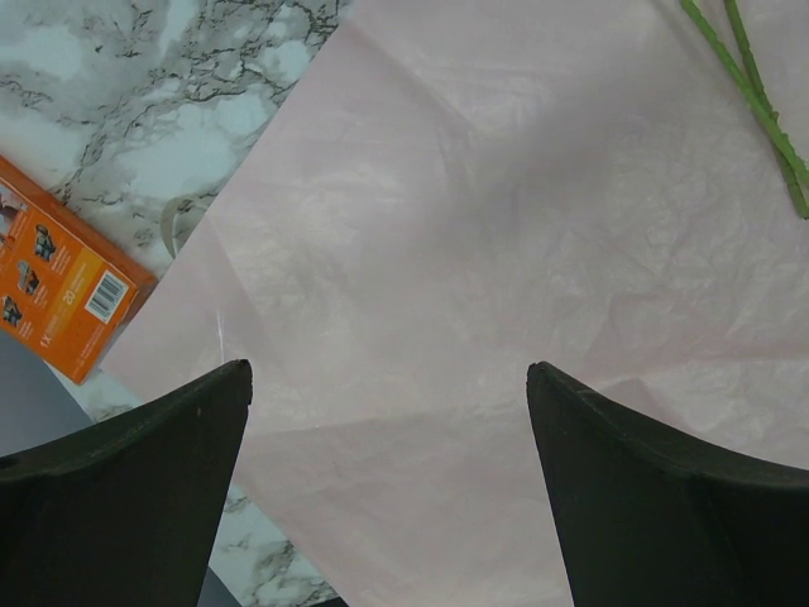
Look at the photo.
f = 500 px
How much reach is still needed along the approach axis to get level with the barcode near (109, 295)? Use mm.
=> Roughly 135mm.
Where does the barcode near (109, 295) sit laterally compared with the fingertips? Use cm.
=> Left by 19.2cm.
